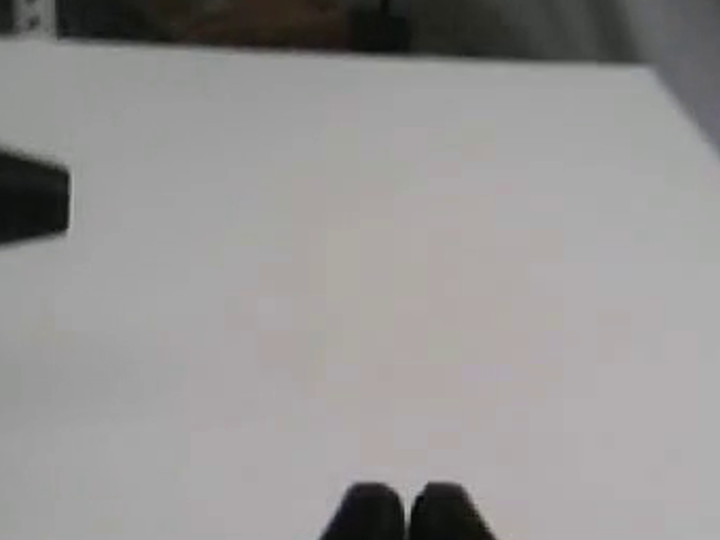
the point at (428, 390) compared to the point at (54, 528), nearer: the point at (54, 528)
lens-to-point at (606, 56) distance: 140.4 centimetres
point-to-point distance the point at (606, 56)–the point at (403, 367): 89.6 centimetres
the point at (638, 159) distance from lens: 88.3 centimetres
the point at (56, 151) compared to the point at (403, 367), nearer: the point at (403, 367)
